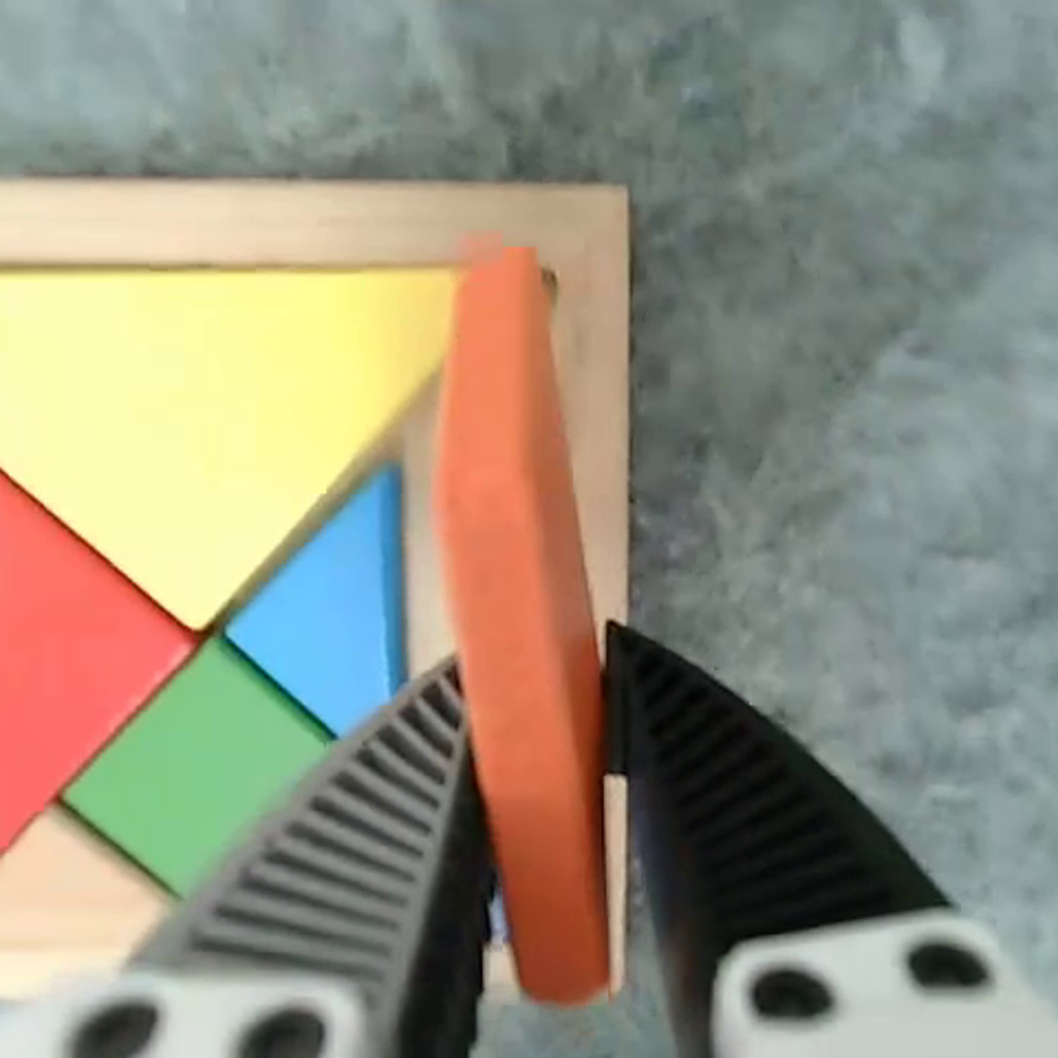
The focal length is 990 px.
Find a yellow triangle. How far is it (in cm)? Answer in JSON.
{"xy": [184, 397], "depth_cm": 13.4}
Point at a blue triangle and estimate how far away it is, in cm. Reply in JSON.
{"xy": [325, 620], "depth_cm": 14.3}
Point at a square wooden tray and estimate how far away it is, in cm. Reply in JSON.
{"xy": [594, 245], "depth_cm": 13.4}
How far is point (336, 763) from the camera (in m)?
0.099
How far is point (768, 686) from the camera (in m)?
0.155
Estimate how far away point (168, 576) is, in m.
0.139
